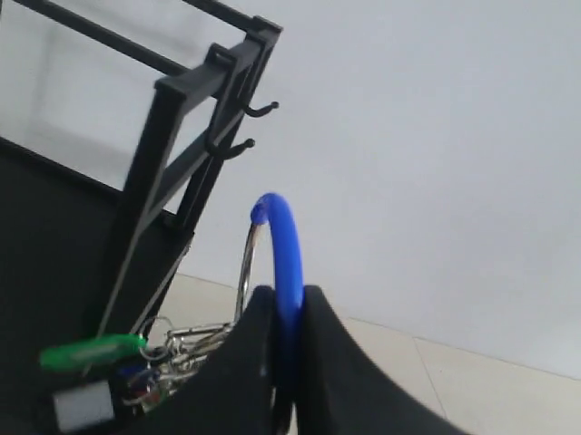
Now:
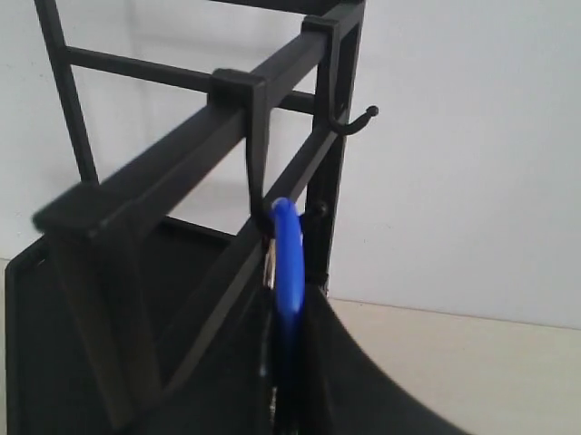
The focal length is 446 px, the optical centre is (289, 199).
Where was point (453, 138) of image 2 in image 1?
[302, 153]
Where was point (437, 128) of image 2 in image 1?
[292, 142]
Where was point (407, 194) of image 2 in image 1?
[259, 190]
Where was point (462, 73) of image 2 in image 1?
[318, 106]
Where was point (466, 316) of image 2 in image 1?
hidden
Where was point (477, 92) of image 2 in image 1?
[325, 123]
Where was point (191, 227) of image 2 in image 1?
[70, 174]
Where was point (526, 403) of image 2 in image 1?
hidden
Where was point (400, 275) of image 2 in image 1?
[239, 259]
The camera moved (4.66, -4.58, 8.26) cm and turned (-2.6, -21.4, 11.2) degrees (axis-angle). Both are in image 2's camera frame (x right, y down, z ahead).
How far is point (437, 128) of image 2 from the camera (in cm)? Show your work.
Same point in image 1: (292, 142)
Lens distortion: small
Corrected for the turn = (292, 142) rotated by (2.6, 21.4, -11.2) degrees = (452, 100)
Parallax in y = 100 - 128 = -28 px
Pixels from centre = 100 - 199 = -99 px
Depth = (focal length * move down - pixels from centre * move ahead) / parallax = (446 * (-4.58) - (-99) * 8.26) / (-28) = (-2042.68 - (-817.74)) / (-28) = -1224.94 / (-28) = 43.7 cm
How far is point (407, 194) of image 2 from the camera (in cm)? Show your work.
Same point in image 1: (259, 190)
Lens distortion: small
Corrected for the turn = (259, 190) rotated by (2.6, 21.4, -11.2) degrees = (426, 158)
Parallax in y = 158 - 194 = -36 px
Pixels from centre = 158 - 199 = -41 px
Depth = (focal length * move down - pixels from centre * move ahead) / parallax = (446 * (-4.58) - (-41) * 8.26) / (-36) = (-2042.68 - (-338.66)) / (-36) = -1704.02 / (-36) = 47.3 cm
